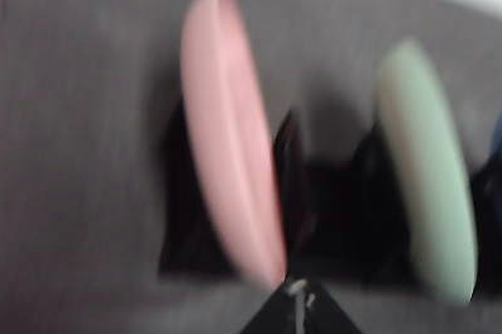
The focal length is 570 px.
Prompt: Which has the lower depth value, the pink plate near 228,123 or the green plate near 412,109?
Response: The pink plate.

Prompt: need distance the pink plate near 228,123 to the green plate near 412,109
Say it as you would aloud.
Response: One hundred thirty-six millimetres.

Prompt: Whats the length of the green plate near 412,109
Say it as you would aloud.
Response: One hundred eighty millimetres.

